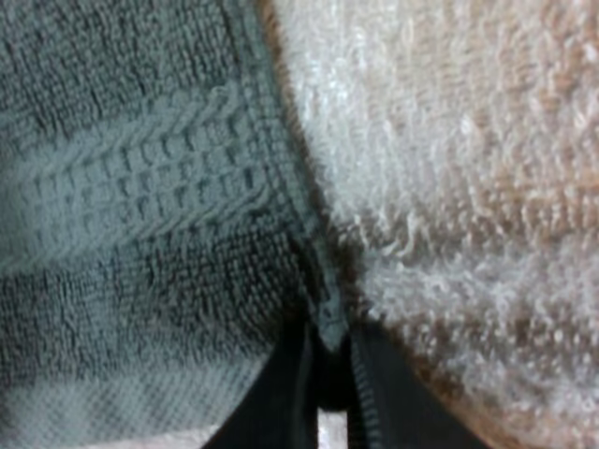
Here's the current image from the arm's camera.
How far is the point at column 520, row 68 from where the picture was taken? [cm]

Roughly 9.0 centimetres from the viewpoint.

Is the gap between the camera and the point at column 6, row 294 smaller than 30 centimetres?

Yes

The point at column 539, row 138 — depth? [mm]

Approximately 92 millimetres.

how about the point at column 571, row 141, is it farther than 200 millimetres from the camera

No

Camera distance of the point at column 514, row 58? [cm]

The point at column 514, row 58 sits about 9.0 centimetres away.

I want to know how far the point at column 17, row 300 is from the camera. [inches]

About 5.8 inches.

